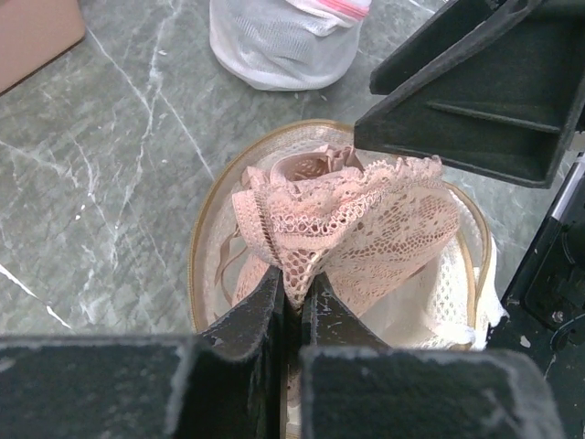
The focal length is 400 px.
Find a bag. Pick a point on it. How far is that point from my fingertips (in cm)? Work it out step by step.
Where the fingertips would meet: at (301, 268), depth ~ 14.9 cm
Bag: at (285, 41), depth ~ 34.9 cm
Forward = object depth - fingertip depth = 34.9 - 14.9 = 20.0 cm
Right of the fingertips ~ -2.3 cm
Down from the fingertips ~ -17.7 cm
Total distance = sqrt(forward**2 + right**2 + down**2) = sqrt(20.0**2 + (-2.3)**2 + (-17.7)**2) = 26.8 cm
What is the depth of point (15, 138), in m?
0.374
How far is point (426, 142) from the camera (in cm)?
16.6
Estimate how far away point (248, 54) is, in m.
0.370
